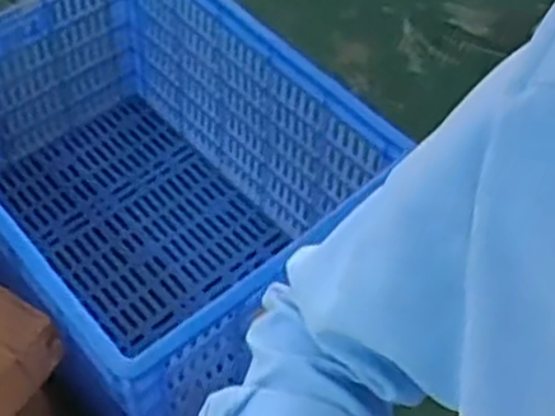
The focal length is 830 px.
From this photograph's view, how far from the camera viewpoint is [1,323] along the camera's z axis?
1033 millimetres

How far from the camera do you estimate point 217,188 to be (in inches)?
59.01

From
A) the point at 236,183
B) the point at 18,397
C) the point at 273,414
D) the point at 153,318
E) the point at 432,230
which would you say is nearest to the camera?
the point at 432,230

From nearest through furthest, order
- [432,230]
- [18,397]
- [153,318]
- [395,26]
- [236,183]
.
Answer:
[432,230] < [18,397] < [153,318] < [236,183] < [395,26]

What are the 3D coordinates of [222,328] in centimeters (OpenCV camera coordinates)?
(-6.7, 14.5, 100.5)

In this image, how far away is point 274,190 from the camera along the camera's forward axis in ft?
4.663

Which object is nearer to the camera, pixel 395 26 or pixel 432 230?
pixel 432 230

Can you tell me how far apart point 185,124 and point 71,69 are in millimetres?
230

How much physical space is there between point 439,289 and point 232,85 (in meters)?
0.996

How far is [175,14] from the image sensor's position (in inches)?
51.15

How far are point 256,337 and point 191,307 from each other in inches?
36.89

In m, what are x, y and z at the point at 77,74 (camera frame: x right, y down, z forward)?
(-0.355, -0.236, 1.444)

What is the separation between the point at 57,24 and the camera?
1334mm

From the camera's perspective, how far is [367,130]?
43.57 inches

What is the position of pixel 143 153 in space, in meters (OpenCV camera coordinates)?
(-0.250, -0.102, 1.532)

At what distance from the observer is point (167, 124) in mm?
1550

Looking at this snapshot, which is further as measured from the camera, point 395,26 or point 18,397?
point 395,26

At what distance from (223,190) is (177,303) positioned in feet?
0.780

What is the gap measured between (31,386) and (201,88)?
1.981ft

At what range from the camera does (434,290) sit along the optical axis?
0.361 meters

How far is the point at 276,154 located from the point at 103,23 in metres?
0.382

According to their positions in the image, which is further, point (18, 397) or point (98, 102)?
point (98, 102)

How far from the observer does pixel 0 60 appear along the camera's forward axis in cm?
130.2
